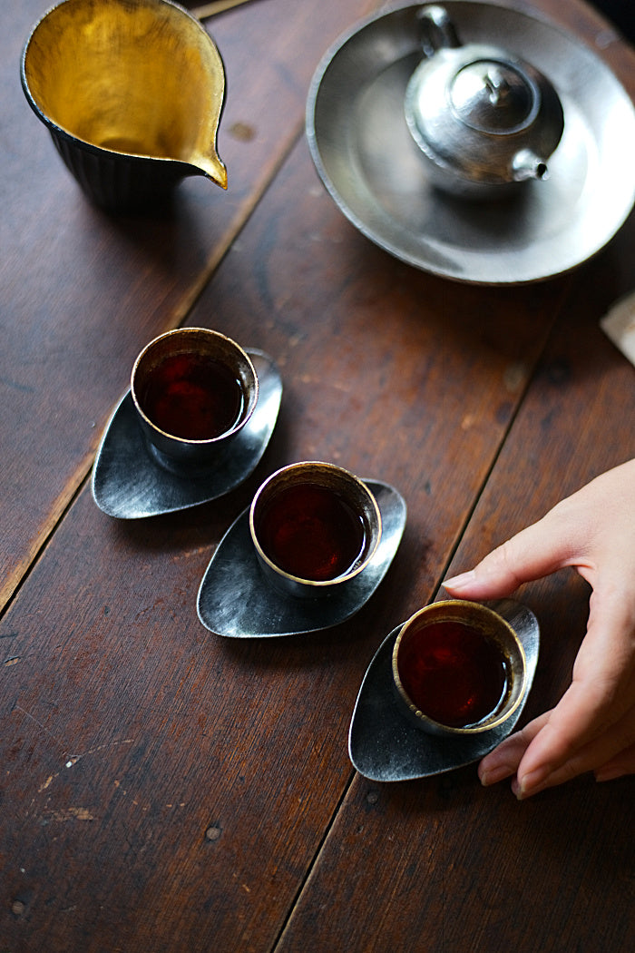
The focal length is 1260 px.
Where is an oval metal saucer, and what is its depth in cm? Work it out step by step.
Location: (279, 612)
Opposite edges: (199, 614), (399, 541)
Span in pixels = sqrt((399 - 199)**2 + (614 - 541)**2) = 213 px
Physical span ~ 9.9 cm
Depth = focal length * physical span / span in pixels = 1260 * 9.9 / 213 = 58.6 cm
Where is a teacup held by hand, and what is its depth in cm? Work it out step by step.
Location: (458, 668)
Opposite edges: (424, 607), (492, 728)
Span in pixels = sqrt((492 - 424)**2 + (728 - 607)**2) = 139 px
Physical span ~ 6.3 cm
Depth = focal length * physical span / span in pixels = 1260 * 6.3 / 139 = 57.1 cm
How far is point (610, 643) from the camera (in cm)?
56.6
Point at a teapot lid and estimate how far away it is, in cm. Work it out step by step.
Location: (493, 96)
Opposite edges: (449, 87), (537, 107)
Span in pixels = sqrt((537 - 449)**2 + (107 - 87)**2) = 90 px
Physical span ~ 4.5 cm
Depth = focal length * physical span / span in pixels = 1260 * 4.5 / 90 = 63.0 cm
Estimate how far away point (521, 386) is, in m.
0.66
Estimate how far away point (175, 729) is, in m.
0.57
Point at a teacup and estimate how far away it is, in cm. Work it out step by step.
Location: (193, 397)
Opposite edges: (184, 473), (200, 328)
Span in pixels = sqrt((200 - 184)**2 + (473 - 328)**2) = 146 px
Physical span ~ 6.9 cm
Depth = focal length * physical span / span in pixels = 1260 * 6.9 / 146 = 59.5 cm
